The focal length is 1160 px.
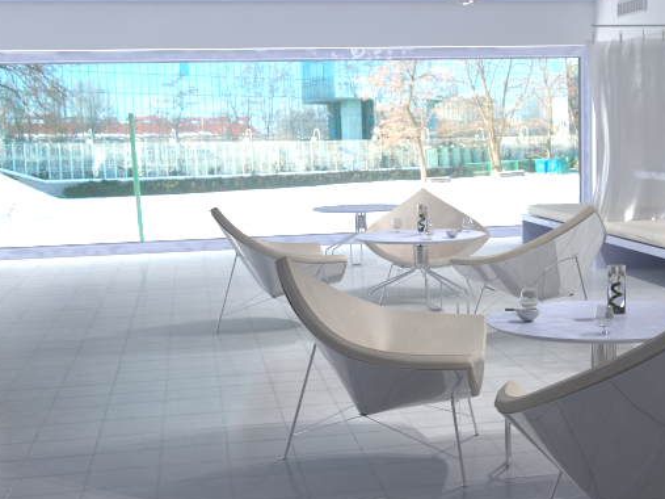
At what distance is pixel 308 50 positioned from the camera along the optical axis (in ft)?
39.4

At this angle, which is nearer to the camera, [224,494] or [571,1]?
[224,494]

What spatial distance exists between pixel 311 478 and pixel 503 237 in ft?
28.3

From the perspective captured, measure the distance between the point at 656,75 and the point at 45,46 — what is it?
19.0 feet

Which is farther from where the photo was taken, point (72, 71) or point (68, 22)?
point (72, 71)

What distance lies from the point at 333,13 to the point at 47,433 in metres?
7.73

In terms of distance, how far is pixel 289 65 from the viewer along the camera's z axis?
1363 centimetres

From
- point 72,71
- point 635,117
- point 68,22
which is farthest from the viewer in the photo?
point 72,71

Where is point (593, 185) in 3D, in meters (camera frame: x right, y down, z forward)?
(2.82, -0.69, 12.45)

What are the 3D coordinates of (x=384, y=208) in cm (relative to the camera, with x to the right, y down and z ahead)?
(44, -34, 980)

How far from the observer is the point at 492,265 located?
21.0ft

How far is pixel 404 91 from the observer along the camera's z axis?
13.8 meters

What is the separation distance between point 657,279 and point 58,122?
24.2ft

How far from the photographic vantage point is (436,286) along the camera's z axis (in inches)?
346

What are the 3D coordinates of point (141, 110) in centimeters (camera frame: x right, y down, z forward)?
(-213, -154, 1349)

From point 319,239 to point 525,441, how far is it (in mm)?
7907

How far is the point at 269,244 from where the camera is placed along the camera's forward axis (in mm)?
7630

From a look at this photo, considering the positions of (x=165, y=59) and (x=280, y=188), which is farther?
(x=280, y=188)

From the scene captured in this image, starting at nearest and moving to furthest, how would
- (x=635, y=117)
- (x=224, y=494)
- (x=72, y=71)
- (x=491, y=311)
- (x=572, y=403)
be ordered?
(x=572, y=403)
(x=224, y=494)
(x=491, y=311)
(x=635, y=117)
(x=72, y=71)

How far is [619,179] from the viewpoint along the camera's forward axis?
9502 mm

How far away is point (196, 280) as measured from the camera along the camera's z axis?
9.72 meters

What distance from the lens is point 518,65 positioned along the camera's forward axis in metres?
13.9

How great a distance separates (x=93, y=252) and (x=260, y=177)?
2498mm
